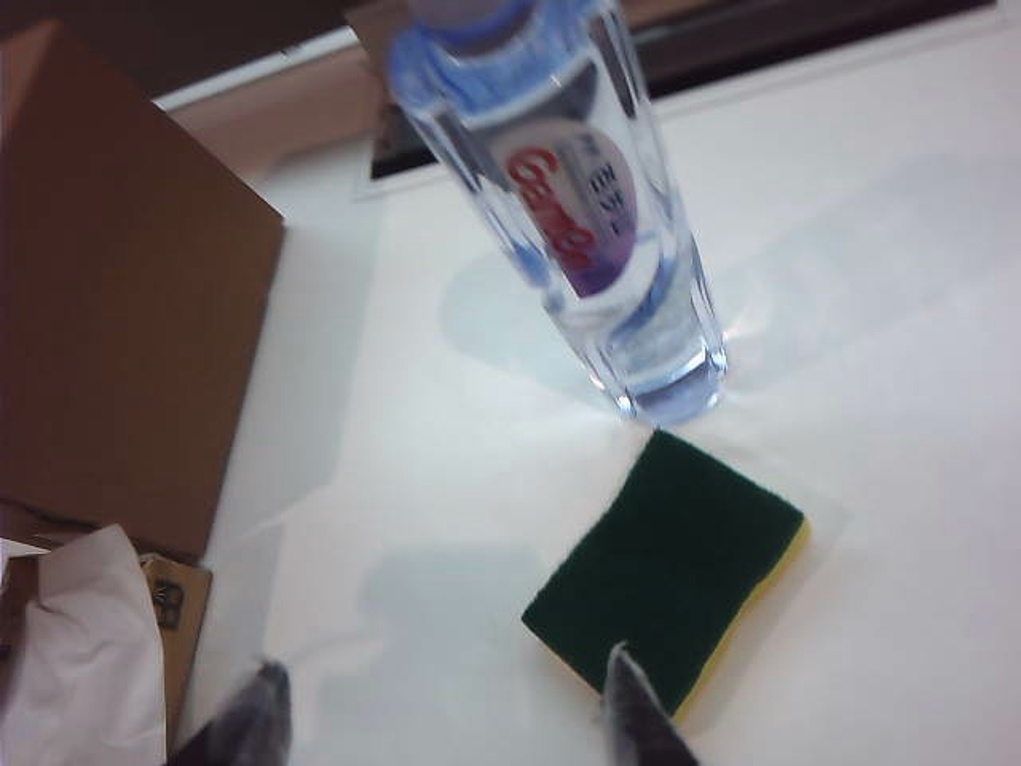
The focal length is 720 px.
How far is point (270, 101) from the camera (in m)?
0.581
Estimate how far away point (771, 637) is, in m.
0.289
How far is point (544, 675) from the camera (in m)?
0.316
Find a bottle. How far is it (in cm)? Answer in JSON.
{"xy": [522, 91], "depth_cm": 17.0}
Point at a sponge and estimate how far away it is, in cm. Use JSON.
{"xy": [693, 538], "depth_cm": 29.0}
